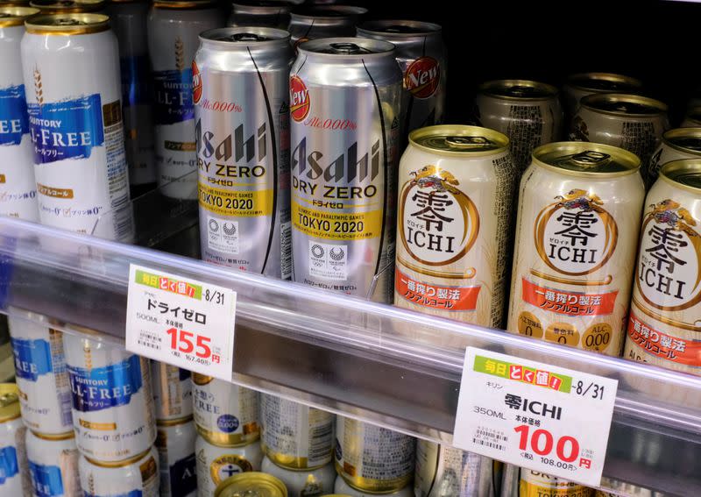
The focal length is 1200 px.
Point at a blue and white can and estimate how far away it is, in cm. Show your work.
Location: (109, 400)
Endpoints: (91, 339), (127, 458)
Size in pixels = √((127 − 91)² + (458 − 339)²) = 124 px
Real size ≈ 9.0 cm
Distance from the camera = focal length × real size / size in pixels = 1200 × 9.0 / 124 = 87.1 cm
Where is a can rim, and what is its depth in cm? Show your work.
Location: (586, 147)
Endpoints: (533, 153), (640, 163)
Size in pixels = √((640 − 533)² + (163 − 153)²) = 107 px
Real size ≈ 5.9 cm
Distance from the camera = focal length × real size / size in pixels = 1200 × 5.9 / 107 = 66.2 cm
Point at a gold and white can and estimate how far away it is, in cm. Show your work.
Location: (577, 245)
Endpoints: (566, 344), (587, 144)
Size in pixels = √((587 − 566)² + (344 − 144)²) = 201 px
Real size ≈ 10.6 cm
Distance from the camera = focal length × real size / size in pixels = 1200 × 10.6 / 201 = 63.3 cm
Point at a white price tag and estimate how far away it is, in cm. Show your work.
Location: (535, 415)
Endpoints: (460, 389), (607, 440)
Size in pixels = √((607 − 460)² + (440 − 389)²) = 156 px
Real size ≈ 7.8 cm
Distance from the camera = focal length × real size / size in pixels = 1200 × 7.8 / 156 = 60.0 cm
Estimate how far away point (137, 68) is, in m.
0.861
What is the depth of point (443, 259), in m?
0.654
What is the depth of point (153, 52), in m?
0.836
